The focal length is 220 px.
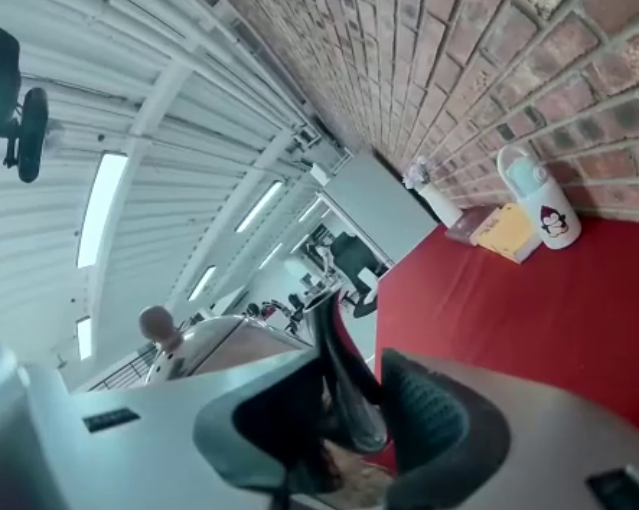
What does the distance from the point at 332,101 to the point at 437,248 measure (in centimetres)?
128.4

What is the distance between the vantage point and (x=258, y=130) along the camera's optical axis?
2.62 m

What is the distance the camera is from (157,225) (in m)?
2.54

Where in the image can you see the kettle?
(345,399)

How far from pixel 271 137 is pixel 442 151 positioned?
9.516 feet

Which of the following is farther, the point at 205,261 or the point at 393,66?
the point at 205,261

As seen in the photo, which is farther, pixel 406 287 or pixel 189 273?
pixel 189 273

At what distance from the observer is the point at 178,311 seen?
4090 mm

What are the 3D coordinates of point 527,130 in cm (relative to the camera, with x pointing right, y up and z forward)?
(36.7, 22.5, 25.2)

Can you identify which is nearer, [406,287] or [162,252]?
[406,287]

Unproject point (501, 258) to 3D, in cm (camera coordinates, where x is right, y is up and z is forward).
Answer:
(43.6, -1.3, 42.1)

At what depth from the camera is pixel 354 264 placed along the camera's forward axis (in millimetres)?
2368

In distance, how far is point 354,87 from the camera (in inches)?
31.84

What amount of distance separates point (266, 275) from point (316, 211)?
157.9 centimetres

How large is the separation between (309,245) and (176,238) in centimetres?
220.4

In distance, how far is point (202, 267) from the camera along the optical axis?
3.97 meters

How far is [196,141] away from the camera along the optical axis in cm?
204.1

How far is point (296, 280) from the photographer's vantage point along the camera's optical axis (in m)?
4.09
